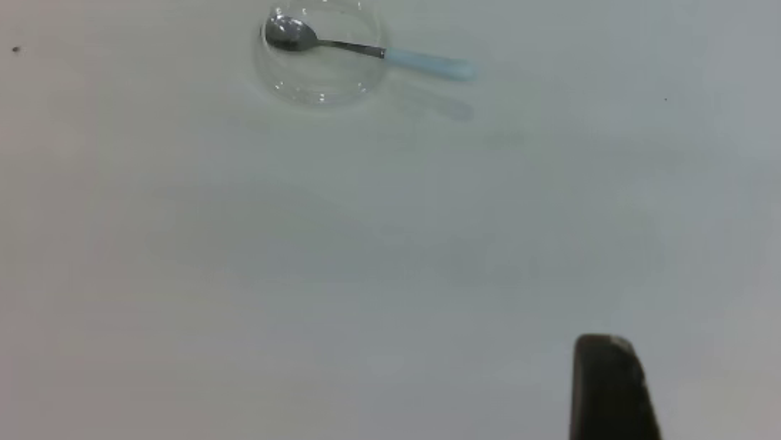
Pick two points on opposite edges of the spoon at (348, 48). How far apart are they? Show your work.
Actual span: about 13.2 cm
Endpoints: (265, 24), (462, 81)
Span in the image = sqrt((462 - 265)^2 + (81 - 24)^2) = 205 px
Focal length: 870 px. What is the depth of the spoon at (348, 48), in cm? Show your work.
Depth = focal length * actual span / span in the image = 870 * 13.2 / 205 = 56.0 cm
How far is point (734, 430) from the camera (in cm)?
46.3
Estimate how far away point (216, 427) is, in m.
0.440
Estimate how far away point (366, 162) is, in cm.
52.4
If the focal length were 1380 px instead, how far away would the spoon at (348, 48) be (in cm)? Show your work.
Depth = focal length * actual span / span in the image = 1380 * 13.2 / 205 = 88.9 cm
